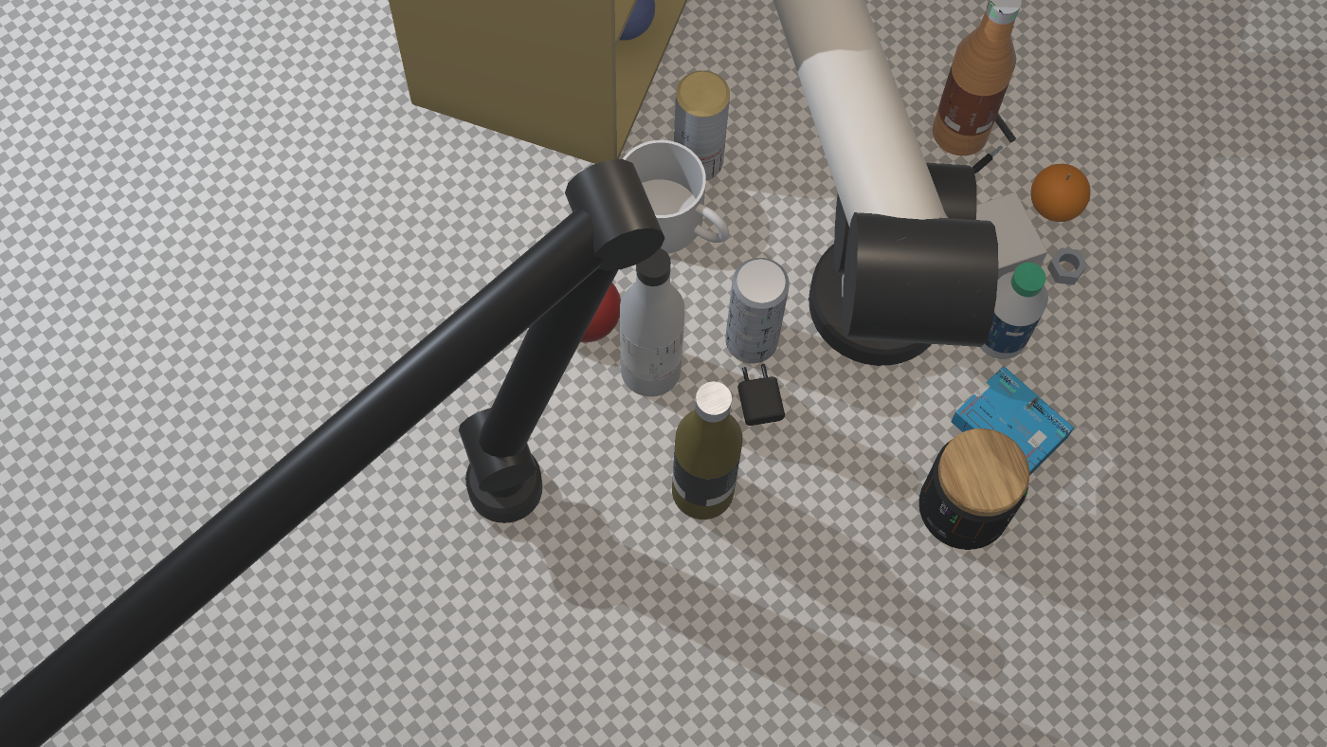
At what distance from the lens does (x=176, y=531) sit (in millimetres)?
1569

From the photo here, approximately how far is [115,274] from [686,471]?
0.636 meters

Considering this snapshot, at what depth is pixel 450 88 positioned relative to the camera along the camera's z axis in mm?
1703

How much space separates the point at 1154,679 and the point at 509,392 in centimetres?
65.8

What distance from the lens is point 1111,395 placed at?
1641mm

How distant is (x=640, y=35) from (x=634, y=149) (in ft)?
0.643

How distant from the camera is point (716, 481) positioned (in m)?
1.485

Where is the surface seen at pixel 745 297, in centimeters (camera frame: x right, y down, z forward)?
(7.6, -7.0, 152.8)

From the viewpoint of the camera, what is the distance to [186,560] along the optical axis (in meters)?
1.099

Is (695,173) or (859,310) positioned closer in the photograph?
(859,310)

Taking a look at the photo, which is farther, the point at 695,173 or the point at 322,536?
the point at 695,173

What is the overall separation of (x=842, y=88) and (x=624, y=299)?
0.890 feet

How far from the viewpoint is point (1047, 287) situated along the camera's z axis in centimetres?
168.8

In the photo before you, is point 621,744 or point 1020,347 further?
point 1020,347

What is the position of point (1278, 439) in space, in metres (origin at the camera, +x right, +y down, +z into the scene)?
(0.604, 0.065, 1.626)

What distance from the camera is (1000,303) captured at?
1573 millimetres

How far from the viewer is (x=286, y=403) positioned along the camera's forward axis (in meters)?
1.623
